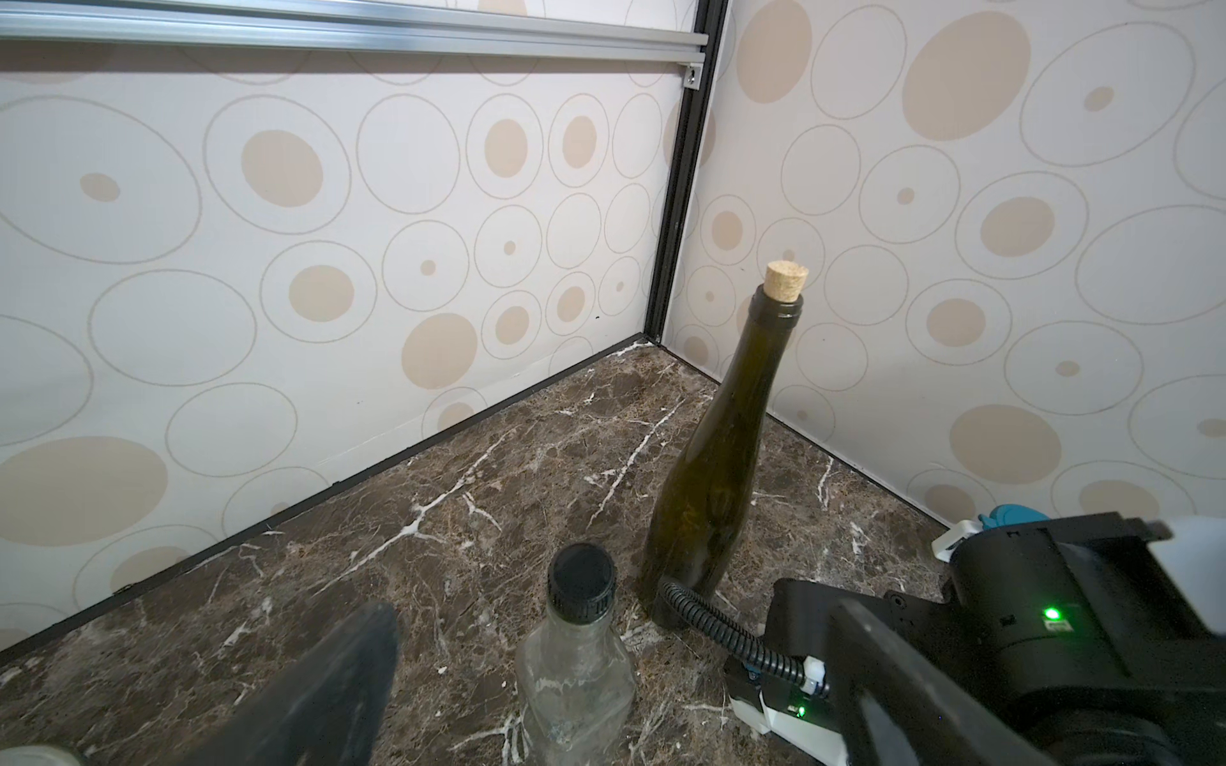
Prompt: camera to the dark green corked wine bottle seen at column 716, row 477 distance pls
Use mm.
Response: 312 millimetres

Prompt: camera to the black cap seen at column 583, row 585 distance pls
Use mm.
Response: 170 millimetres

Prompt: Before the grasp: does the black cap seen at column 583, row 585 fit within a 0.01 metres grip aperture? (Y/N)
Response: N

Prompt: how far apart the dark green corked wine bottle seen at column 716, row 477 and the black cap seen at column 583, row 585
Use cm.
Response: 16.7 centimetres

